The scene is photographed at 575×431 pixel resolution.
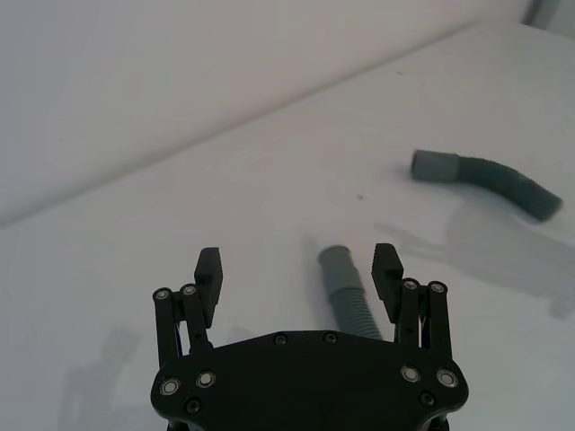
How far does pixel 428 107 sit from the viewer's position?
18.41 inches

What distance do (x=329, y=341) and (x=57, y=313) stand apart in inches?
8.88

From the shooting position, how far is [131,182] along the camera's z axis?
0.344 m

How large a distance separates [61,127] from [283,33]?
0.254 m

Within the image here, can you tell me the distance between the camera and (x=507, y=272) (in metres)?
0.284

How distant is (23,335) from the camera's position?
23.7 centimetres

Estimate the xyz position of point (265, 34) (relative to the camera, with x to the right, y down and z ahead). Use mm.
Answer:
(-23, -200, 386)

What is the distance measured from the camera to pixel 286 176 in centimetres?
36.7

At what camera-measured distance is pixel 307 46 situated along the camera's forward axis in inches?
17.59

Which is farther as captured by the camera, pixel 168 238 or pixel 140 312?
pixel 168 238

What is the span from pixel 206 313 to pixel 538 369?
0.739 ft

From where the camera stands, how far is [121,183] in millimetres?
342

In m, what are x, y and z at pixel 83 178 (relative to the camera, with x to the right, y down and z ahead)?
(-0.196, -0.037, 0.338)

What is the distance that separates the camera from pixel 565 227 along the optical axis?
0.316m

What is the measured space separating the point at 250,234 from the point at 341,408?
231 mm

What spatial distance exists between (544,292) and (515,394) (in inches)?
3.67

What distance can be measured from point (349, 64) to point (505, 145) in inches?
9.79

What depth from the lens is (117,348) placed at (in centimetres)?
23.0

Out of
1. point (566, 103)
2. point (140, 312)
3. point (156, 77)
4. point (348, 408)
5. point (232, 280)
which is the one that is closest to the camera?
point (348, 408)

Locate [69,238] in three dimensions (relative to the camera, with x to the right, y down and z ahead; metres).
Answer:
(-0.181, 0.018, 0.293)

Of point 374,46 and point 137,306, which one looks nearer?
point 137,306

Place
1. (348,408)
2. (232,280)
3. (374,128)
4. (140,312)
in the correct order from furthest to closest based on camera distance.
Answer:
(374,128), (232,280), (140,312), (348,408)

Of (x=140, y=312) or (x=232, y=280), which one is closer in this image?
(x=140, y=312)
